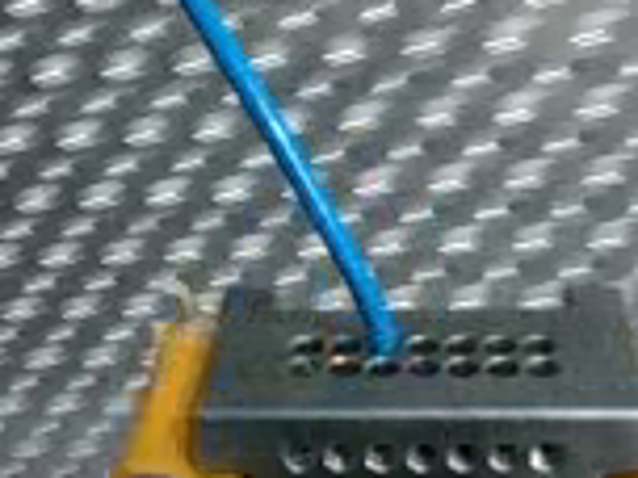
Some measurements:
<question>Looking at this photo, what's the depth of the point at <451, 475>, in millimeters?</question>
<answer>113 mm</answer>
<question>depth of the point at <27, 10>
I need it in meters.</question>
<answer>0.321 m</answer>
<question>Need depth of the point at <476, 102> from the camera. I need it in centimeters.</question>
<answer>30.6 cm</answer>
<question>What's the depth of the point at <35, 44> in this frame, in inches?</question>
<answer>12.9 in</answer>
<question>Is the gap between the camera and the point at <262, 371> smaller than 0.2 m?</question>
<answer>yes</answer>
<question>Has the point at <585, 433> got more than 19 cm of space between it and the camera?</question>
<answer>no</answer>
